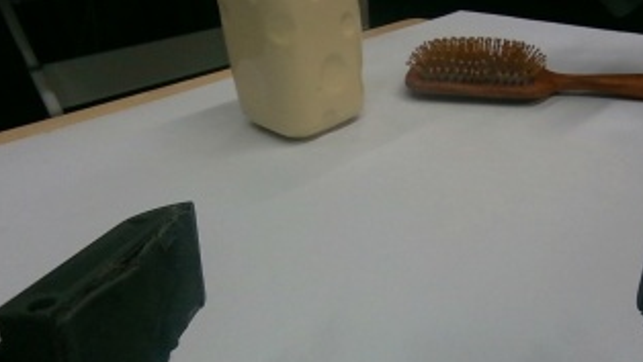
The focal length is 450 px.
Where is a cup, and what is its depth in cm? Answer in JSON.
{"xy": [293, 46], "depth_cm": 29.7}
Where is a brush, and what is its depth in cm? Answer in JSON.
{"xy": [488, 68], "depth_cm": 37.2}
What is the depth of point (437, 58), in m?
0.391
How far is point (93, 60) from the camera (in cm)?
148.5
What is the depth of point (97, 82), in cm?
152.0
